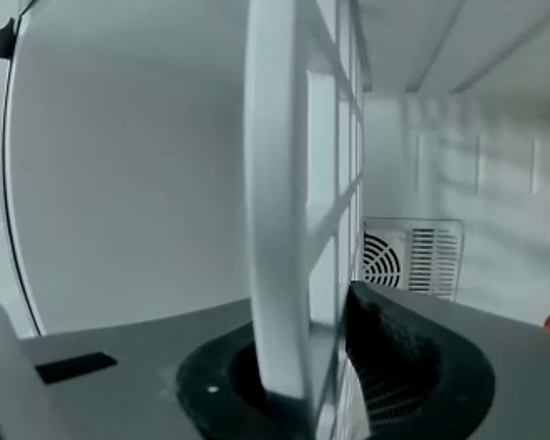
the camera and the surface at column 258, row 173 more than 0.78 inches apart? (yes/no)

Yes.

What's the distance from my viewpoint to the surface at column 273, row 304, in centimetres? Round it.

5 centimetres.

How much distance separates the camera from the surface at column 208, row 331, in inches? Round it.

3 inches.

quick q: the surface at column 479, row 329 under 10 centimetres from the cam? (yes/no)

Yes.

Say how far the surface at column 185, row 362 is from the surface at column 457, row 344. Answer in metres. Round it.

0.07 metres.

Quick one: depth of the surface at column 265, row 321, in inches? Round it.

2 inches.

